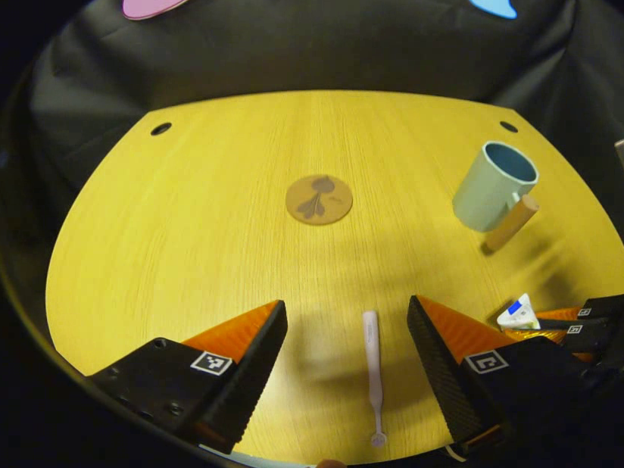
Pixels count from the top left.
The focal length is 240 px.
the coaster located at x=319, y=194 est. width = 3.4 inches
viewer distance to the white toothbrush located at x=372, y=345 = 7.5 inches
distance camera to the cup located at x=500, y=179 = 9.1 inches
the coaster located at x=319, y=194 distance to camera = 12.6 inches
